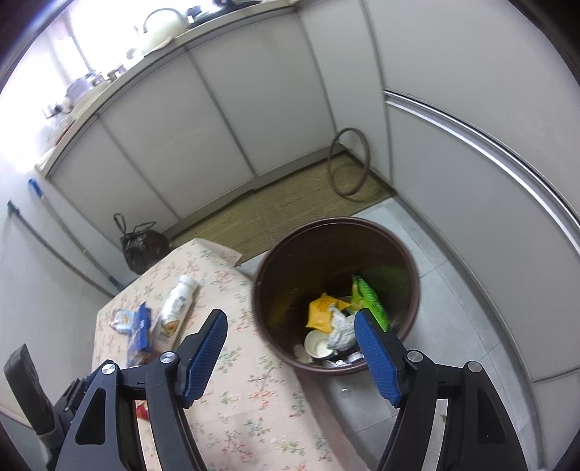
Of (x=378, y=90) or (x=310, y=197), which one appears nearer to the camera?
(x=378, y=90)

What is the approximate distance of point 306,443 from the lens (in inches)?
8.65

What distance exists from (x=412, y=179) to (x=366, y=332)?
22.60 inches

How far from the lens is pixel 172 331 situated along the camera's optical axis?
0.361m

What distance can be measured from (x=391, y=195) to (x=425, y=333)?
0.504m

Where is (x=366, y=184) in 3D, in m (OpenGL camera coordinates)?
(0.291, 0.272, -0.810)

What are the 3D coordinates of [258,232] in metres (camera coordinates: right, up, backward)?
(-0.126, 0.087, -0.847)

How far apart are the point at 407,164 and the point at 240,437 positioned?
0.700 meters

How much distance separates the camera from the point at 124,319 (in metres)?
0.424

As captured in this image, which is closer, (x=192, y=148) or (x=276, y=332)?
(x=276, y=332)

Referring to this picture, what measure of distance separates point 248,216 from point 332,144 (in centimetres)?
45.8

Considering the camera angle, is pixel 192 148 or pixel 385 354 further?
pixel 192 148

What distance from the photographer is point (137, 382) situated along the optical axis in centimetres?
5.9

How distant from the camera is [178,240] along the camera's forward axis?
994 millimetres

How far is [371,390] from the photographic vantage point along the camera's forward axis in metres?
0.436

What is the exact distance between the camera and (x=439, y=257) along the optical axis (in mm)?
560

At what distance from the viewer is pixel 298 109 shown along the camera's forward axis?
2.432ft

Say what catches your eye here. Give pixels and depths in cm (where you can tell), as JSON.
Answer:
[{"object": "paper cup", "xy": [317, 344], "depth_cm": 47.3}, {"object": "brown bin", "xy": [405, 261], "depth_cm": 30.4}, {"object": "dark knotted bag", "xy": [143, 246], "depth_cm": 76.7}, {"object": "white bottle", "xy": [176, 307], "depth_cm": 37.7}, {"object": "yellow packet", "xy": [320, 313], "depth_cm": 47.7}, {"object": "brown hoop", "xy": [348, 162]}]
